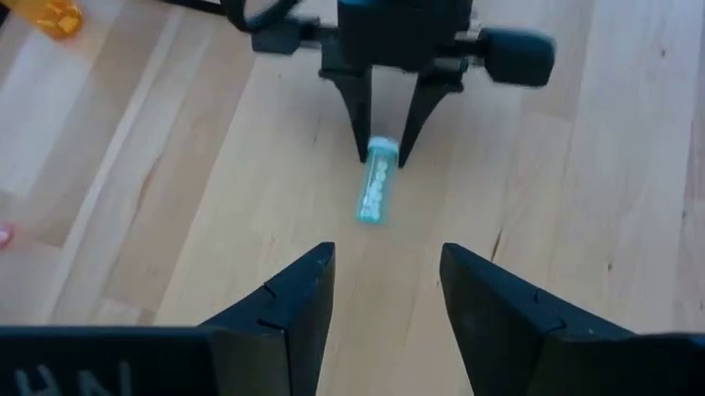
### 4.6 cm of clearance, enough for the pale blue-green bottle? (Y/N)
Y.

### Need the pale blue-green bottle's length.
6.3 cm.

